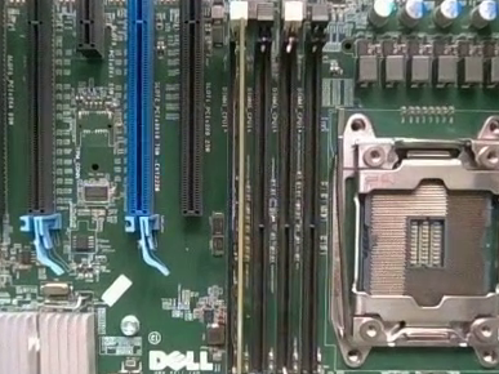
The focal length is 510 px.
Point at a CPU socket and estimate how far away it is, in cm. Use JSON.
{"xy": [427, 222], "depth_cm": 20.5}
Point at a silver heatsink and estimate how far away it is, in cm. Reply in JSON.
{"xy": [38, 355], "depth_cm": 20.5}
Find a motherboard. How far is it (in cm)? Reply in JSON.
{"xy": [244, 155], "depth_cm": 20.5}
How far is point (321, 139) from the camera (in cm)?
20.6
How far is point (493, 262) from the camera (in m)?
0.206
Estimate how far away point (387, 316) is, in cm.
20.3
